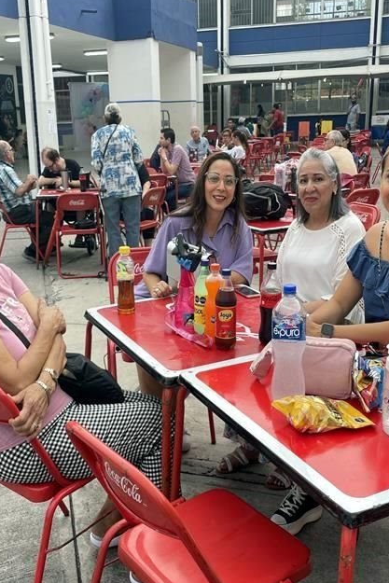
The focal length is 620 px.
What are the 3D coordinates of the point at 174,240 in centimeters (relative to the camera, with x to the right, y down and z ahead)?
(-8, -21, 255)

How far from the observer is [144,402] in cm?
220

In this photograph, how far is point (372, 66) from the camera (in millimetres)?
20505

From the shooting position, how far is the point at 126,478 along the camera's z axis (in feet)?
3.98

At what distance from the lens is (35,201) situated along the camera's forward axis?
635cm

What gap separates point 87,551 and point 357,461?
1.27 metres

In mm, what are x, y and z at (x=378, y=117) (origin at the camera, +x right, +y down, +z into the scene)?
(6604, -6224, 22604)

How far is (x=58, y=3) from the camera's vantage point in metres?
10.8

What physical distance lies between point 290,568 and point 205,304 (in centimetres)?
97

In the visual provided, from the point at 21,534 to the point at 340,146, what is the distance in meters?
6.05

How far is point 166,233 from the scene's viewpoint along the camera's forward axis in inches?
114

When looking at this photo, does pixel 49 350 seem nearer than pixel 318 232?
Yes

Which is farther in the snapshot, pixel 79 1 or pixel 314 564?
pixel 79 1

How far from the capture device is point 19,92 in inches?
918

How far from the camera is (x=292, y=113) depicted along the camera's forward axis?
998 inches

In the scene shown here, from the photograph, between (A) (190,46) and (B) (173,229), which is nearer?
(B) (173,229)

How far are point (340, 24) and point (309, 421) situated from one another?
2483cm

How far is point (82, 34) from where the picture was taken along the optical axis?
12246mm

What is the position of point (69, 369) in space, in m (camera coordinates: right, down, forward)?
(-0.44, 0.28, 2.16)

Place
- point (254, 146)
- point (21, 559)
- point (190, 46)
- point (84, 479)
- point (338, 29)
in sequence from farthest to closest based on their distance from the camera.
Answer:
point (338, 29) → point (190, 46) → point (254, 146) → point (21, 559) → point (84, 479)

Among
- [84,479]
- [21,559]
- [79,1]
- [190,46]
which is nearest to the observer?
[84,479]

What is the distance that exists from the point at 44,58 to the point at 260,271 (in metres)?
6.55

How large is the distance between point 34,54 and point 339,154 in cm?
550
